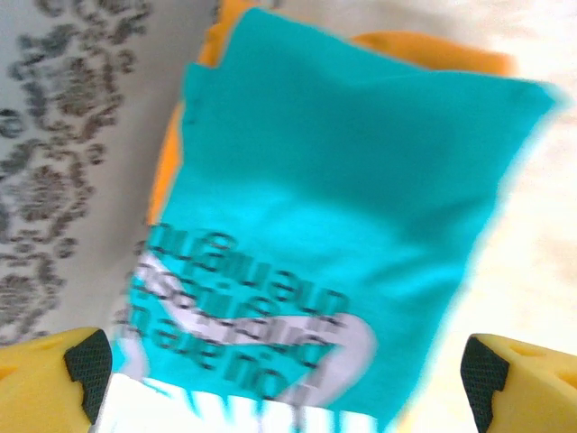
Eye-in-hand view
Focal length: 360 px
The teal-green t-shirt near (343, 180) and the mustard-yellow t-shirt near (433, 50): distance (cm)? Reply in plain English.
7.7 cm
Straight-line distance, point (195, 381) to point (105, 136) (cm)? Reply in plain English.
15.2 cm
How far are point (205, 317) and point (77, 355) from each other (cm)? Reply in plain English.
Estimated: 8.5 cm.
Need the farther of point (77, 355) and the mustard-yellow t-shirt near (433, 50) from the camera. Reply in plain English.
It's the mustard-yellow t-shirt near (433, 50).
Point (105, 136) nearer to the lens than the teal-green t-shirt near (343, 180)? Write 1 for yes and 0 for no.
0
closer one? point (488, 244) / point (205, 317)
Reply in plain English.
Looks like point (205, 317).
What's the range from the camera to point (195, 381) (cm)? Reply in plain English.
16.3 cm, roughly.
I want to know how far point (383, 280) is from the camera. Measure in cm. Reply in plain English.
Its depth is about 15.3 cm.
